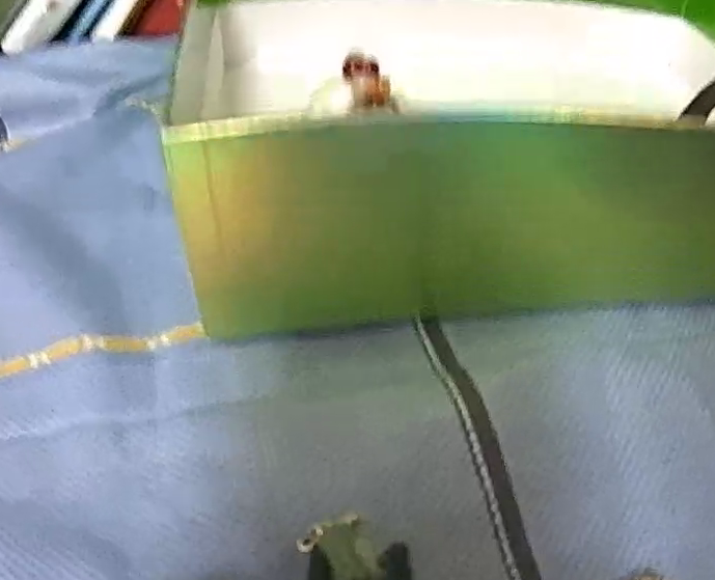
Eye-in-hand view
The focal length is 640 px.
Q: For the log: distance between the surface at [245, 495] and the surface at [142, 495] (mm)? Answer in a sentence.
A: That's roughly 28 millimetres.
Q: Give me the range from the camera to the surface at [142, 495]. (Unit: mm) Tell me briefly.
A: About 154 millimetres from the camera.
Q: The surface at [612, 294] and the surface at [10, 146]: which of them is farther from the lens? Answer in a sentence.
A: The surface at [10, 146] is further.
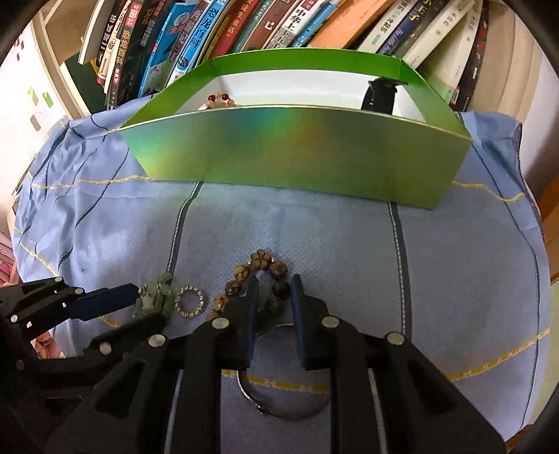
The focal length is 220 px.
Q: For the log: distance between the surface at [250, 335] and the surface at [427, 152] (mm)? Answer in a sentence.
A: That's roughly 139 millimetres.
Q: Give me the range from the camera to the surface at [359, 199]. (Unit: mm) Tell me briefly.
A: About 158 millimetres from the camera.
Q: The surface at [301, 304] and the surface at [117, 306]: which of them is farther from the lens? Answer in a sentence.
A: The surface at [117, 306] is further.
